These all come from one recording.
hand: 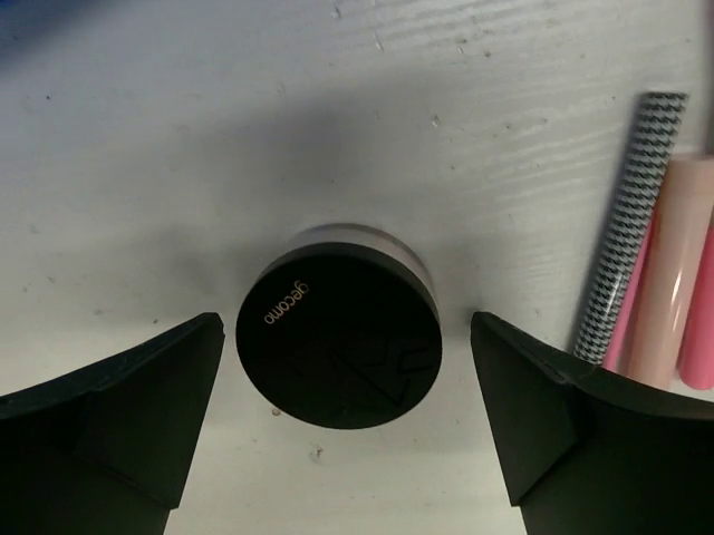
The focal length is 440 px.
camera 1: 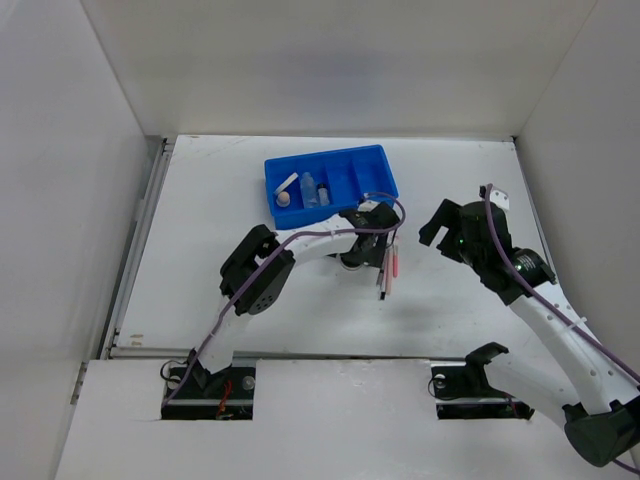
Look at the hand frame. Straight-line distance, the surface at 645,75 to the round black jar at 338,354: 11.3 centimeters.
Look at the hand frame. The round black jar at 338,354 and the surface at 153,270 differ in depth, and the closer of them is the round black jar at 338,354.
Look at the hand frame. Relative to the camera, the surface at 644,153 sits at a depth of 12.0 centimeters.
